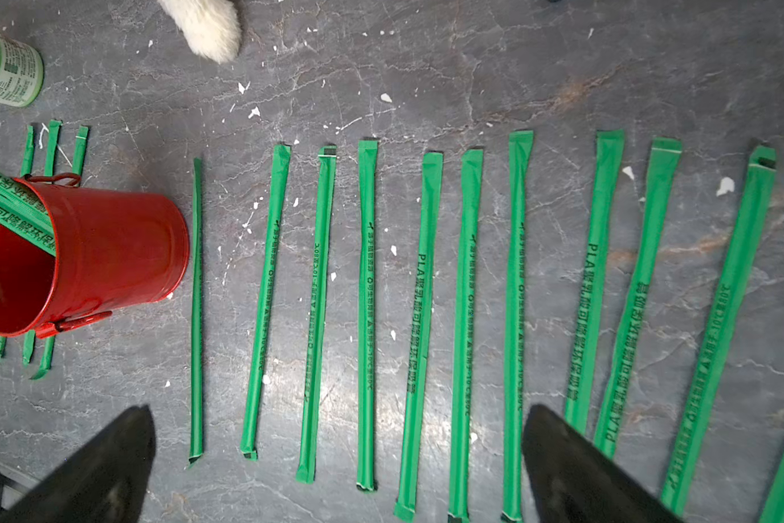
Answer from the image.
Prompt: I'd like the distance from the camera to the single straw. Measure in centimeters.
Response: 32.4

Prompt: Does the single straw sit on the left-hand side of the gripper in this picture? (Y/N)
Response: Y.

